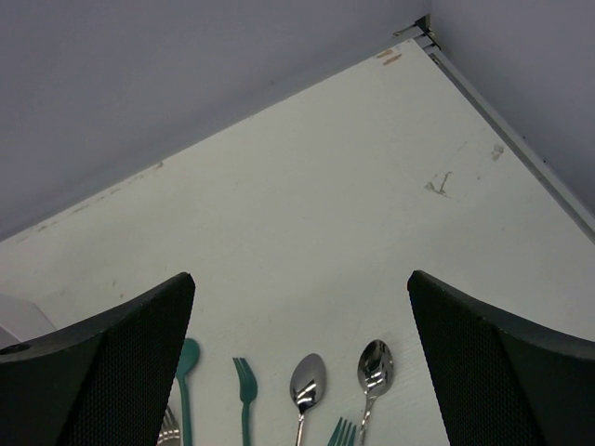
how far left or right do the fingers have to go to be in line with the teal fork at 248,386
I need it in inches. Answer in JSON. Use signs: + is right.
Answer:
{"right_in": -2.3}
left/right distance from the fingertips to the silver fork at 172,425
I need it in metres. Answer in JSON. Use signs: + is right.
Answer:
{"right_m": -0.143}
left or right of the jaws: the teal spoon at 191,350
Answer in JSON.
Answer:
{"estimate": "left"}
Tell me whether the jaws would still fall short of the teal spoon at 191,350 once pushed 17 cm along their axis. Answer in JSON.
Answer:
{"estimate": false}
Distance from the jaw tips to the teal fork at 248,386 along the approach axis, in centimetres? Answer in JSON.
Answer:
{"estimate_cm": 3.6}
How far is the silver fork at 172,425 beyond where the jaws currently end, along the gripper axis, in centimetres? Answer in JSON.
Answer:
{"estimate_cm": 0.6}
